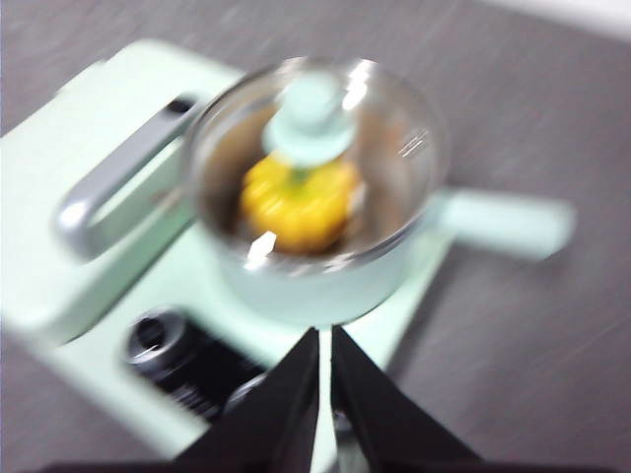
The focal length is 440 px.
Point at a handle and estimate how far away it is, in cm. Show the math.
Location: (91, 192)
Opposite edges: (69, 246), (166, 105)
Span in the image = sqrt((166 - 69)^2 + (246 - 105)^2) = 171 px
Physical span: about 11.7 cm
Depth = focal length * physical span / span in the image = 440 * 11.7 / 171 = 30.1 cm
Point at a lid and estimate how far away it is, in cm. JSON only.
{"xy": [316, 162], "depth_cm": 24.2}
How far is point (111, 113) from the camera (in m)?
0.376
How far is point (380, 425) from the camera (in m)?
0.075
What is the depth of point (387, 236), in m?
0.238
